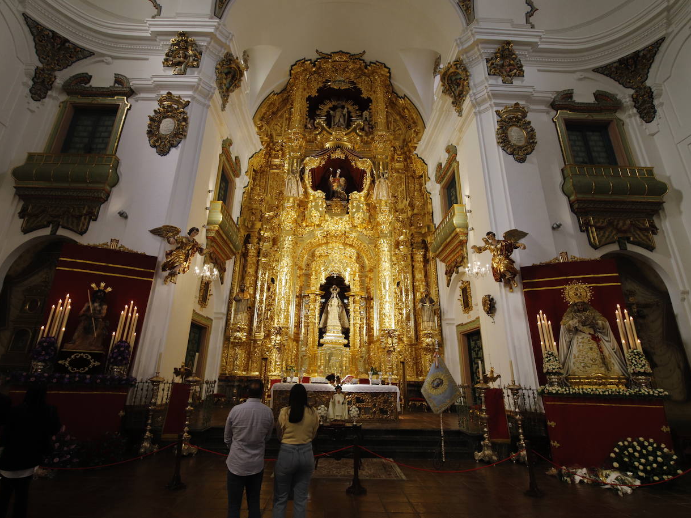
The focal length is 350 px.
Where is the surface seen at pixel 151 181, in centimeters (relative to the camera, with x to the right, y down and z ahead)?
(-503, -201, 881)

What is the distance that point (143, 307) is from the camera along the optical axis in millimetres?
7535

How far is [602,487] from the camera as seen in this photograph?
528 centimetres

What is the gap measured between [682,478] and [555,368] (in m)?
2.37

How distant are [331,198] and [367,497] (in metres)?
13.1

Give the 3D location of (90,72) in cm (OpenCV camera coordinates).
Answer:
(-772, -566, 1022)

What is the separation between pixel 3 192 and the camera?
8.35 metres

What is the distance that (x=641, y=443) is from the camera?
228 inches

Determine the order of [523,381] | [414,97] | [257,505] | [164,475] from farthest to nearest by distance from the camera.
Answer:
[414,97]
[523,381]
[164,475]
[257,505]

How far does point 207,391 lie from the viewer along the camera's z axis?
8.58m

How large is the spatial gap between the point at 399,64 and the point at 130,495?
1725cm

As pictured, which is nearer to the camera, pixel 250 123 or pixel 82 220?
pixel 82 220

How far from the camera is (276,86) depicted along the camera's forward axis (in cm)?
1650

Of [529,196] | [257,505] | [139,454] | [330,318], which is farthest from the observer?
[330,318]

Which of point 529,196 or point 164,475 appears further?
point 529,196

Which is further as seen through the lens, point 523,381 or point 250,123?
point 250,123

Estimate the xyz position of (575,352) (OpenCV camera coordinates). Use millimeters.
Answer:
(4523, 1848, 7054)

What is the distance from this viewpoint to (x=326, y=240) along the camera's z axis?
1494 cm

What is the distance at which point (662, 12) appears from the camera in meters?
9.98

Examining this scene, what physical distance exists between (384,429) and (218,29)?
11.8m

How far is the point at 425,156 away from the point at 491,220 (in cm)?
689

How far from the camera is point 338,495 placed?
15.1ft

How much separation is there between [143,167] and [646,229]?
13.2m
